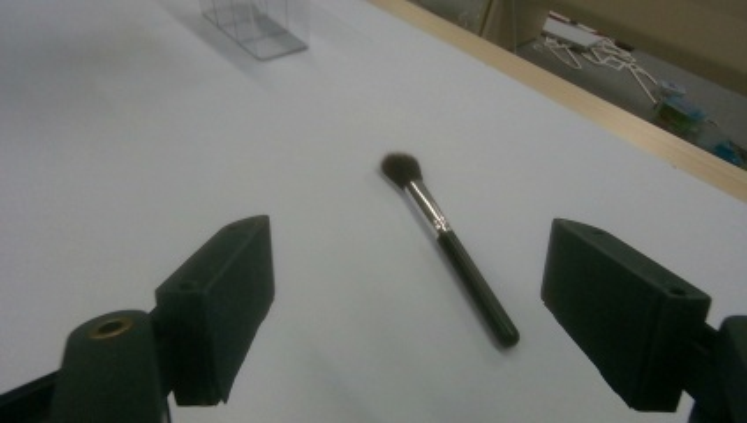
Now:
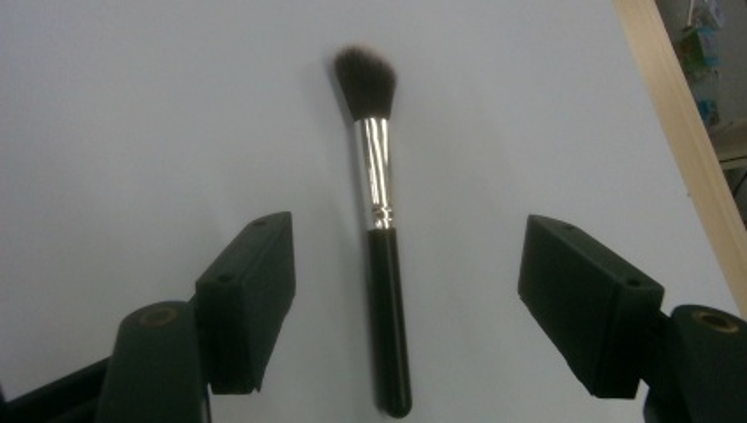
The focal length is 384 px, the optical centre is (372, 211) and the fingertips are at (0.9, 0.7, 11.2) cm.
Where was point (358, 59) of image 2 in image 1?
[392, 157]
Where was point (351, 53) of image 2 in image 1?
[387, 156]
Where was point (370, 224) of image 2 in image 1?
[436, 235]
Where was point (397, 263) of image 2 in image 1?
[464, 250]
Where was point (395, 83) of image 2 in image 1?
[418, 162]
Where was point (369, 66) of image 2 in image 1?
[398, 157]
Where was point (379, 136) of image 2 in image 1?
[420, 189]
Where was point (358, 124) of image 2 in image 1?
[406, 190]
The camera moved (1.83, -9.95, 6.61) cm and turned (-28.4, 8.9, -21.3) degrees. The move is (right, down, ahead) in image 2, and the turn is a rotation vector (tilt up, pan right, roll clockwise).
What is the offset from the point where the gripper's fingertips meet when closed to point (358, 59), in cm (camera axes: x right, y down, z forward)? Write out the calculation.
In image 1: (392, 157)
Lens distortion: small
Without the rotation = (392, 157) rotated by (28.4, -8.9, 21.3) degrees = (394, -65)
Parallax in y = -65 - 59 = -124 px
Pixels from centre = -65 - 211 = -276 px
Depth = (focal length · move down - pixels from centre · move ahead) / parallax = (384 · (-9.95) - (-276) · 6.61) / (-124) = (-3820.8 - (-1824.36)) / (-124) = -1996.44 / (-124) = 16.1 cm
Right of the camera = (x - centre x) · depth / focal length = (358 - 372) · 16.1 / 384 = -0.6 cm
Down from the camera = (y - centre y) · depth / focal length = (59 - 211) · 16.1 / 384 = -6.4 cm
Offset = (right, down, depth) - fingertips = (-0.6, -6.4, 16.1) - (0.9, 0.7, 11.2) = (-1.5, -7.1, 4.9) cm
Between the fingers? no
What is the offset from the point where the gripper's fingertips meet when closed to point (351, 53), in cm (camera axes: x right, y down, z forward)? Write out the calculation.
In image 1: (387, 156)
Lens distortion: small
Without the rotation = (387, 156) rotated by (28.4, -8.9, 21.3) degrees = (389, -69)
Parallax in y = -69 - 53 = -122 px
Pixels from centre = -69 - 211 = -280 px
Depth = (focal length · move down - pixels from centre · move ahead) / parallax = (384 · (-9.95) - (-280) · 6.61) / (-122) = (-3820.8 - (-1850.8)) / (-122) = -1970 / (-122) = 16.1 cm
Right of the camera = (x - centre x) · depth / focal length = (351 - 372) · 16.1 / 384 = -0.9 cm
Down from the camera = (y - centre y) · depth / focal length = (53 - 211) · 16.1 / 384 = -6.6 cm
Offset = (right, down, depth) - fingertips = (-0.9, -6.6, 16.1) - (0.9, 0.7, 11.2) = (-1.8, -7.3, 4.9) cm
Between the fingers? no
